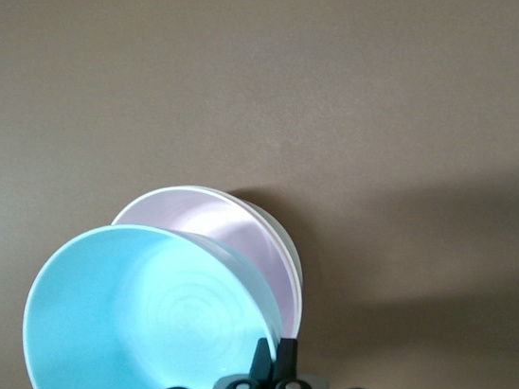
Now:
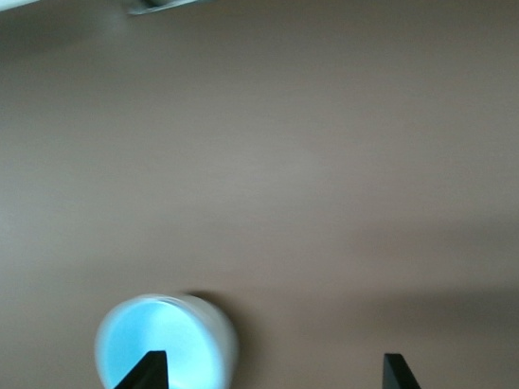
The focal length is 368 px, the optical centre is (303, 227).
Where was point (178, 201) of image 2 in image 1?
[198, 46]
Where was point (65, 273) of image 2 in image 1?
[41, 190]
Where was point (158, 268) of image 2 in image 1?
[176, 163]
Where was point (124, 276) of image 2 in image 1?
[126, 184]
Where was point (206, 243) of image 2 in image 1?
[250, 110]
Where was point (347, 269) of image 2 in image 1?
[502, 118]
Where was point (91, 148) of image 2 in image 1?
out of view
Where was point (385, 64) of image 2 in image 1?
out of view
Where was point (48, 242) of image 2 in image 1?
[11, 147]
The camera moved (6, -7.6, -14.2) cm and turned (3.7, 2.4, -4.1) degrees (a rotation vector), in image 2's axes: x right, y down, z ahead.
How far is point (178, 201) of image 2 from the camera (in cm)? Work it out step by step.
In image 1: (198, 46)
Lens distortion: small
Corrected for the turn = (198, 46) rotated by (-3.7, -2.4, 4.1) degrees = (197, 65)
Parallax in y = 65 - 201 = -136 px
Pixels from centre = 65 - 227 = -162 px
Depth = (focal length * move down - pixels from centre * move ahead) / parallax = (368 * (-7.6) - (-162) * (-14.2)) / (-136) = (-2796.8 - 2300.4) / (-136) = -5097.2 / (-136) = 37.5 cm
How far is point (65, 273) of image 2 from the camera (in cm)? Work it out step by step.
In image 1: (41, 190)
Lens distortion: small
Corrected for the turn = (41, 190) rotated by (-3.7, -2.4, 4.1) degrees = (21, 193)
Parallax in y = 193 - 273 = -80 px
Pixels from centre = 193 - 227 = -34 px
Depth = (focal length * move down - pixels from centre * move ahead) / parallax = (368 * (-7.6) - (-34) * (-14.2)) / (-80) = (-2796.8 - 482.8) / (-80) = -3279.6 / (-80) = 41.0 cm
